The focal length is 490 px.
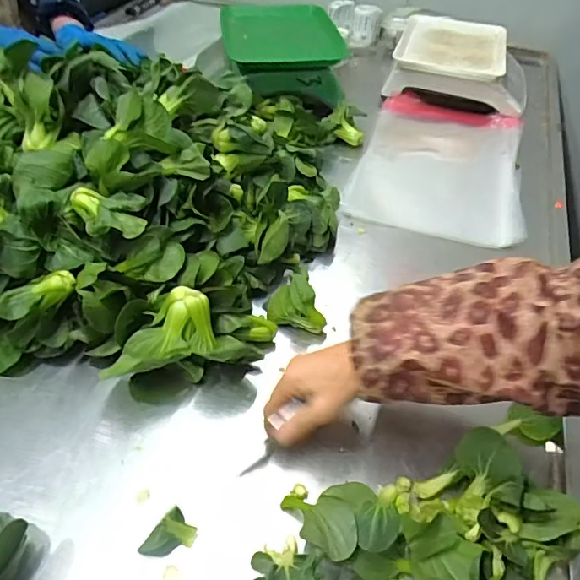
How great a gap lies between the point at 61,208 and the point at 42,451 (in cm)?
24.2

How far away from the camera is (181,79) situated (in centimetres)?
61.4

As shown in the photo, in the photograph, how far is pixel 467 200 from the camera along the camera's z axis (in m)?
0.89

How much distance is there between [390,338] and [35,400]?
0.36 m

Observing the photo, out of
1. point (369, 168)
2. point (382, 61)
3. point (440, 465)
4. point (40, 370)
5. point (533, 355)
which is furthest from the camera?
point (382, 61)

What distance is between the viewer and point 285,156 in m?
0.74

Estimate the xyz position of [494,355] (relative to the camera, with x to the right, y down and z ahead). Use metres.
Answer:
(0.163, 0.052, 0.388)

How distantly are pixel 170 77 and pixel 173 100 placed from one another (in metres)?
0.03

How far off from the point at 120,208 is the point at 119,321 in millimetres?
120

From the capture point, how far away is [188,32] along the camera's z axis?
118.8 cm

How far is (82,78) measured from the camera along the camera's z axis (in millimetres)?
592

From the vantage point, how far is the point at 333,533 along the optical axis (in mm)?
386

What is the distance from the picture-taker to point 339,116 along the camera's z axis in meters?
0.85

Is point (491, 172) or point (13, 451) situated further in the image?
point (491, 172)

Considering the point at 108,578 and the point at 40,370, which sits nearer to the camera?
the point at 108,578

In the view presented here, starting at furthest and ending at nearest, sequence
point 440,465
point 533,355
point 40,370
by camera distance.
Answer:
1. point 40,370
2. point 440,465
3. point 533,355

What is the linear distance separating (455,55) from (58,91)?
2.463ft

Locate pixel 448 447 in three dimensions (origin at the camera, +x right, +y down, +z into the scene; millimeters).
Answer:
(157, 156, 479)

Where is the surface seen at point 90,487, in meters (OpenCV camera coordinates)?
(-0.179, 0.178, 0.440)

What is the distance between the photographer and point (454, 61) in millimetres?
931

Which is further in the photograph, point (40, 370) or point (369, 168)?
point (369, 168)

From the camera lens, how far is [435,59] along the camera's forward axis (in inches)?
36.53

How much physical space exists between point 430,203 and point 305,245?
345 millimetres
